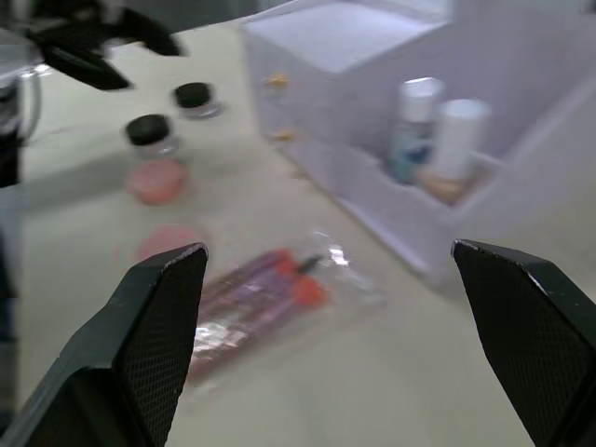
Input: how far apart the surface at (333, 187) and the surface at (67, 20)
Measure in meters. No need to be exact.
Output: ~0.25 metres
Input: Distance of the surface at (321, 83) relative to the surface at (33, 200), in meters? No need to be exact.
Output: ~0.32 metres
Input: In terms of depth, which comes first from the camera: the surface at (155, 186) or the surface at (557, 350)?
Output: The surface at (557, 350)
Input: Please report how much more distance separates the camera from the surface at (33, 200) than from the surface at (479, 169). Measure in meters. No need to be exact.
Output: ~0.14 metres
Input: I need to know which of the surface at (321, 83) and the surface at (333, 187) is farther from the camera.
Output: The surface at (333, 187)
